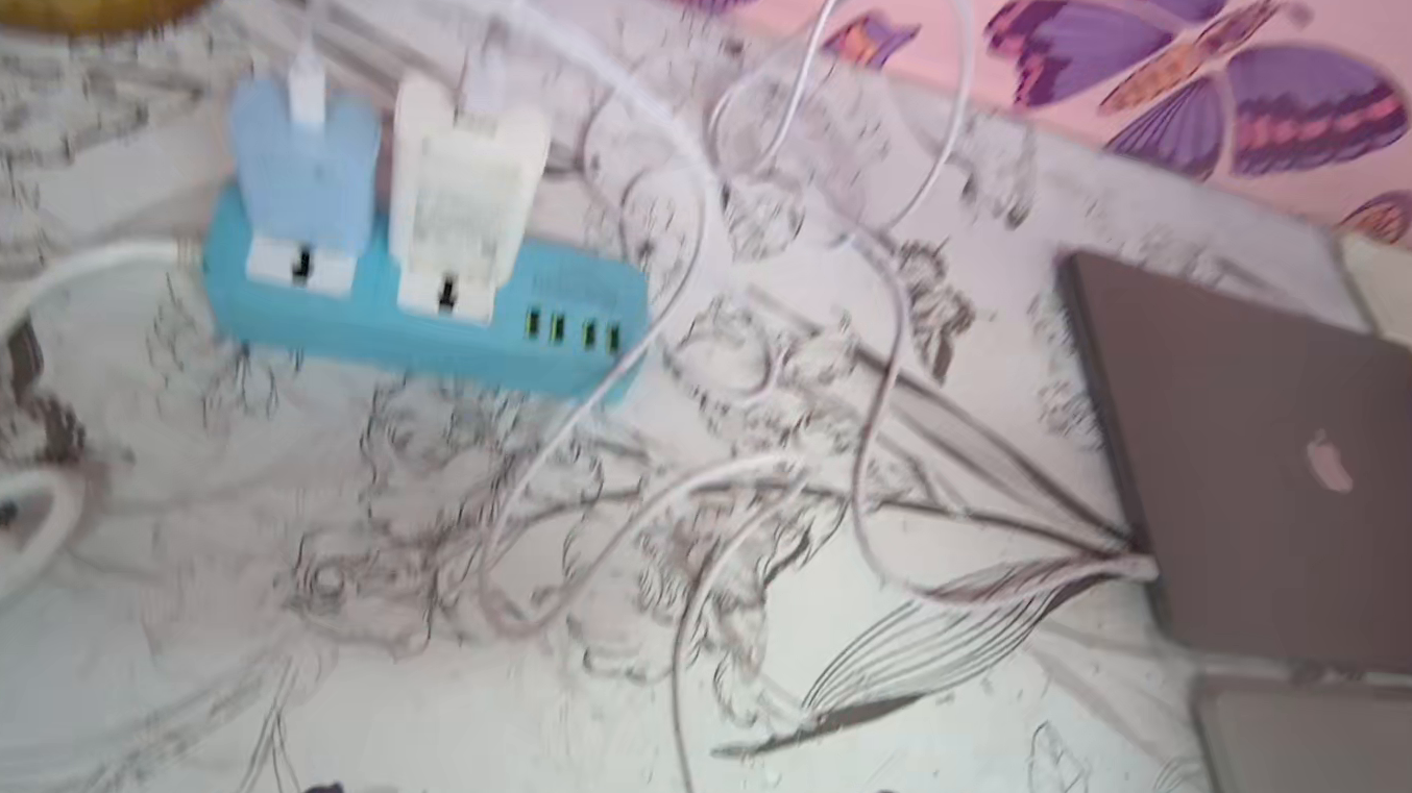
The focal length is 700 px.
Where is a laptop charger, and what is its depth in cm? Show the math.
Position in the image: (466, 191)
Edge pixels: (436, 315), (474, 114)
Size in pixels = √((474 − 436)² + (315 − 114)²) = 205 px
Real size ≈ 6.8 cm
Depth = focal length × real size / size in pixels = 700 × 6.8 / 205 = 23.2 cm
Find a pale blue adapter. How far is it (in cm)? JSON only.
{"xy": [303, 169], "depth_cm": 21.6}
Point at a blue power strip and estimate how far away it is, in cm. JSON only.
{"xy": [414, 328], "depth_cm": 24.7}
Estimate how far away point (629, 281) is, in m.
0.283
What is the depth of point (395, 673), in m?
0.231
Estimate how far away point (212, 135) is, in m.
0.288
